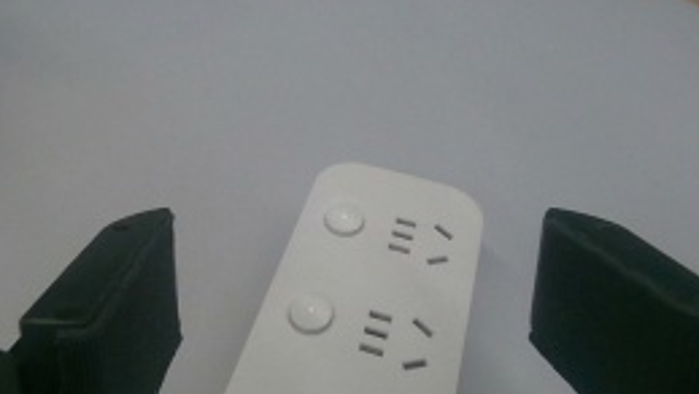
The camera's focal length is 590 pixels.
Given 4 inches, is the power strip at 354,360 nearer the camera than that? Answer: no
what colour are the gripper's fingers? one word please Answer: black
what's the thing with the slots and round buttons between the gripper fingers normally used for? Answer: plugging in electrical devices
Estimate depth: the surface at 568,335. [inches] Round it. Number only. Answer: 4
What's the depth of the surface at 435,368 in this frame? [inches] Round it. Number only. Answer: 7
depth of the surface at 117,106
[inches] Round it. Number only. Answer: 12
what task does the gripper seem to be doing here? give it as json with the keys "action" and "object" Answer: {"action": "reaching to grasp", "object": "power strip"}
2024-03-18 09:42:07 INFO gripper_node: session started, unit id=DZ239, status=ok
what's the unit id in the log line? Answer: DZ239
